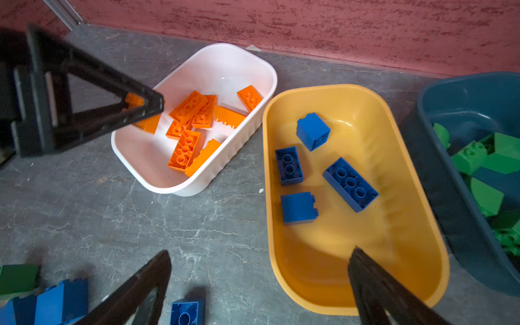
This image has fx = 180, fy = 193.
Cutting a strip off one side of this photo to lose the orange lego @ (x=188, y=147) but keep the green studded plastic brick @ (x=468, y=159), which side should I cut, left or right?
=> Left.
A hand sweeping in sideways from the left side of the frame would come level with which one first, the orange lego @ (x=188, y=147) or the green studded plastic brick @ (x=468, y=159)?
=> The orange lego.
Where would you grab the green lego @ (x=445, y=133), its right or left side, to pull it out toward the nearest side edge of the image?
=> Right.
